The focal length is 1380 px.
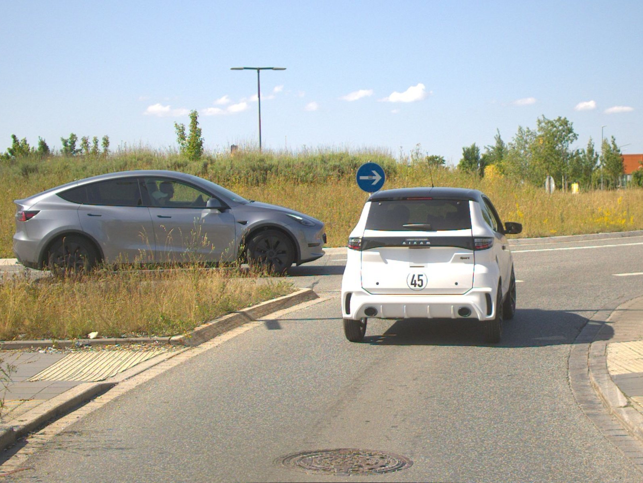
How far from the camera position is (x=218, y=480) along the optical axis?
7.29 m

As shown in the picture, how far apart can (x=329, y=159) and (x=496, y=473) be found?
86.6 ft

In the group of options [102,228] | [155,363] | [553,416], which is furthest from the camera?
[102,228]

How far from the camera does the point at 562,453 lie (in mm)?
8036

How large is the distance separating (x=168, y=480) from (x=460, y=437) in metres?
1.99

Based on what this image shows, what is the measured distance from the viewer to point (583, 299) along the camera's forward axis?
54.4 ft

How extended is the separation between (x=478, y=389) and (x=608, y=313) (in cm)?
496

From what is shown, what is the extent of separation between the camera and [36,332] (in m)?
13.3

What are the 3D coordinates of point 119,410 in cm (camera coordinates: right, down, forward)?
(-142, 118, 975)

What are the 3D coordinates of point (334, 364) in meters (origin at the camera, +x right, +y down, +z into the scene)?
(0.11, 1.06, 11.96)

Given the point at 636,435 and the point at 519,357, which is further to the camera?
the point at 519,357

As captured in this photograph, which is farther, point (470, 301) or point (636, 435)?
point (470, 301)

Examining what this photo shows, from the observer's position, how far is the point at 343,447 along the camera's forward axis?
8.26 metres

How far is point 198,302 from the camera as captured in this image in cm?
1422

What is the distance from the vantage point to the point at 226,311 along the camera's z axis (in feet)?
47.6

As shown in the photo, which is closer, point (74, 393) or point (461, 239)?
point (74, 393)

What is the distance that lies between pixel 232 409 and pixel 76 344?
11.9 feet

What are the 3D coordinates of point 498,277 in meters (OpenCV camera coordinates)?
(1.64, 0.33, 12.74)

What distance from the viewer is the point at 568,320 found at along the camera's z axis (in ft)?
48.3

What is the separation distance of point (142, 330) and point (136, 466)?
543 centimetres

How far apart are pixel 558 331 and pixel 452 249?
1.89m

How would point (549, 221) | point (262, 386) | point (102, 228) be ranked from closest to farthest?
point (262, 386)
point (102, 228)
point (549, 221)

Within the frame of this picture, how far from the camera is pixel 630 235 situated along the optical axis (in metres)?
28.6
